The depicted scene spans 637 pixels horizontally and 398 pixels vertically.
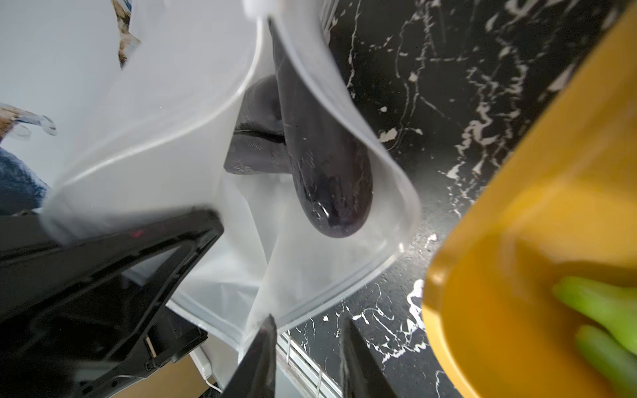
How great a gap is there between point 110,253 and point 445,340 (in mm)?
131

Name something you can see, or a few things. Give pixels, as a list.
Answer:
- dark purple eggplant (327, 165)

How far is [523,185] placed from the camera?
2.69 inches

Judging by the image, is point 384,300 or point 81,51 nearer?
point 384,300

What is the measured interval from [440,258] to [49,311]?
0.439 feet

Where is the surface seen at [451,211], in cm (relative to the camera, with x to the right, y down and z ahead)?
(9.2, 0.6, 14.5)

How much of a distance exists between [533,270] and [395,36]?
149 mm

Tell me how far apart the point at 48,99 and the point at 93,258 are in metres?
0.538

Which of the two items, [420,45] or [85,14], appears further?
[85,14]

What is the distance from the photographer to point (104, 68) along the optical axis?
43.4 centimetres

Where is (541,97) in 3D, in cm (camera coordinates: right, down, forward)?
(11.1, -4.7, 10.6)

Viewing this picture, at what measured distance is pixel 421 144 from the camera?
0.146 meters

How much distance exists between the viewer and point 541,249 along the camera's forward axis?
118 mm

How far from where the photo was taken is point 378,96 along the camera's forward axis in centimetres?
15.6

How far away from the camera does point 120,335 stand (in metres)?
0.094

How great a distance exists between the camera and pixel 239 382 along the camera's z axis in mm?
62

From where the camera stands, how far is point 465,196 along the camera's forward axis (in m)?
0.137

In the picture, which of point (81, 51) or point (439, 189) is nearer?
point (439, 189)
